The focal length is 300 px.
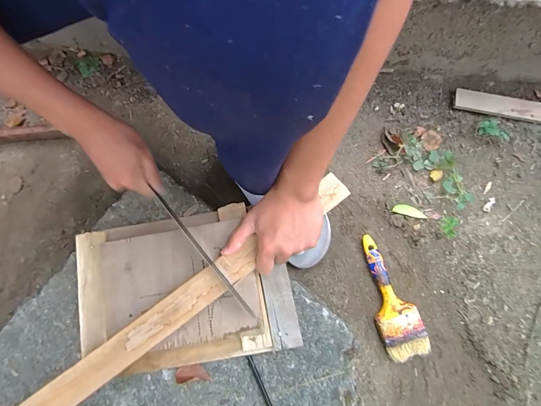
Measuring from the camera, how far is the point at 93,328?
0.434 meters

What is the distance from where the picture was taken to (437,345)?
50.2 centimetres

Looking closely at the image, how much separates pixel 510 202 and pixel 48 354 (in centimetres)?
80.4

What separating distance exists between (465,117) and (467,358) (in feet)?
1.429

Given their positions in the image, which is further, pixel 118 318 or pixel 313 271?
pixel 313 271

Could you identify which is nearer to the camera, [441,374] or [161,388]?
[161,388]

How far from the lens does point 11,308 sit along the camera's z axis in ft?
1.834

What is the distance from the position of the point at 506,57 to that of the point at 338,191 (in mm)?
410

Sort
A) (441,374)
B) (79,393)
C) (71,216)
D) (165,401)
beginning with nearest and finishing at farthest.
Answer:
(79,393), (165,401), (441,374), (71,216)

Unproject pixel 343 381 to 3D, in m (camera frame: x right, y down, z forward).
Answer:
(0.104, 0.253, 0.426)

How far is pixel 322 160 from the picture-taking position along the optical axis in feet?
1.148

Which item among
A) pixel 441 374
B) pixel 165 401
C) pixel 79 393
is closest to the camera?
pixel 79 393

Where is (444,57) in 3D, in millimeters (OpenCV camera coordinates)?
(314, -264, 543)

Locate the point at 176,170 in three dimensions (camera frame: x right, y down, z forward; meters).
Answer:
(-0.183, -0.064, 0.584)

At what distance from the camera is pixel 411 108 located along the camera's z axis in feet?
1.960

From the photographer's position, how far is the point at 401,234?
1.768 ft

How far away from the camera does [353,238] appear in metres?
0.550

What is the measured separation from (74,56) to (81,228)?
388 millimetres

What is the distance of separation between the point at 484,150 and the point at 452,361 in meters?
0.385

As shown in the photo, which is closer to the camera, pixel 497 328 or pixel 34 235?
pixel 497 328

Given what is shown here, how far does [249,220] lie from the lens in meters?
0.410

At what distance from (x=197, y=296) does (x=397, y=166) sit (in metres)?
0.419

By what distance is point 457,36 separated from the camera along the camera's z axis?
0.496 m
